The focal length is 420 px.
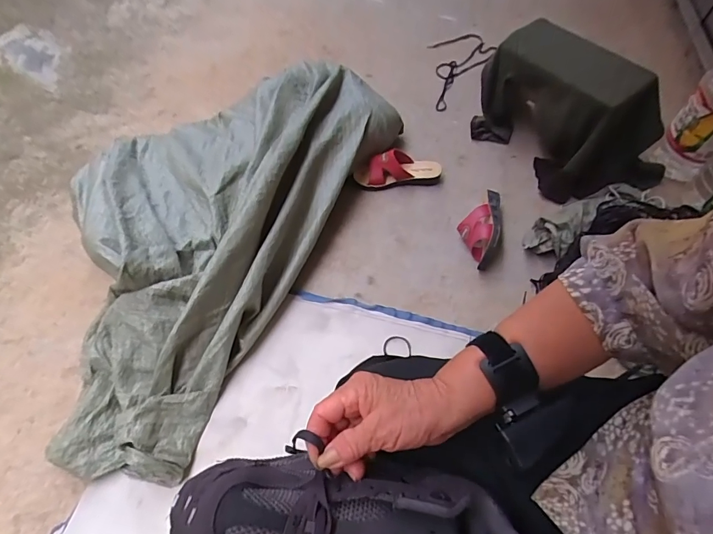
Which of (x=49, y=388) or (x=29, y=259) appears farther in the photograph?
(x=29, y=259)

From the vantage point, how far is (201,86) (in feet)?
4.767

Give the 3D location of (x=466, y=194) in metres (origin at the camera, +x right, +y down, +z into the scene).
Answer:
(0.301, -0.197, 1.145)

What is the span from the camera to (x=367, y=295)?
963 mm

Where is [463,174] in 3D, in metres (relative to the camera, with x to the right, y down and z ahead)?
(0.306, -0.260, 1.189)

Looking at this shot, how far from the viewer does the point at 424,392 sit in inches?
12.40

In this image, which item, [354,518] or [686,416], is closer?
[686,416]

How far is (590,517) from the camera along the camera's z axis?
30.9 centimetres

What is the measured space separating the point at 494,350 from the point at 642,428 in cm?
14.7

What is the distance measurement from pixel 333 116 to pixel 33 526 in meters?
1.039

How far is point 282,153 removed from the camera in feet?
3.058

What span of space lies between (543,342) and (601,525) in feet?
0.462

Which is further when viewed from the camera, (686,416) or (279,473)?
(279,473)

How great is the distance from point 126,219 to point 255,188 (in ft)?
0.850

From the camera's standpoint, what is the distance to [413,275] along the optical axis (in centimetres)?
99.5

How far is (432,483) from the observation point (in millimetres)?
325

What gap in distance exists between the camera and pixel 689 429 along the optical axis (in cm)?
22.1

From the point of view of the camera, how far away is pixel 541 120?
1146mm

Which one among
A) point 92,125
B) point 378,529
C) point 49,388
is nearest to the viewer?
point 378,529

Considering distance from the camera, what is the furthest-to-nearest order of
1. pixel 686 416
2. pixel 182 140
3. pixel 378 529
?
pixel 182 140
pixel 378 529
pixel 686 416

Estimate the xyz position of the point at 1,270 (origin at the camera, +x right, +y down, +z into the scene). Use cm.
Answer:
(-88.3, 1.1, 108.1)

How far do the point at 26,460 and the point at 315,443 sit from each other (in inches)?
31.25

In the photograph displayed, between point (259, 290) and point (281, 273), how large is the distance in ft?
0.214
